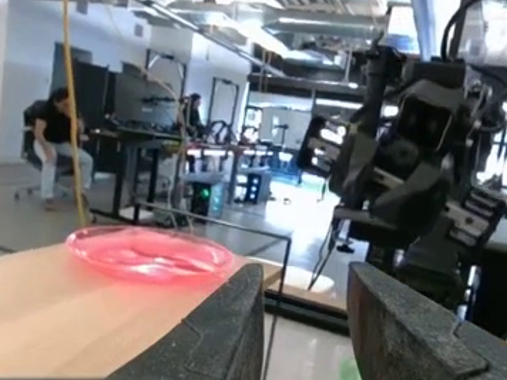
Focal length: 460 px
The approach-axis offset between the TCP and the salmon-pink plate at pixel (151, 255) is 34 cm.
Centering the tool tip on the salmon-pink plate at pixel (151, 255) calls for a sideways translation of 13 cm left.
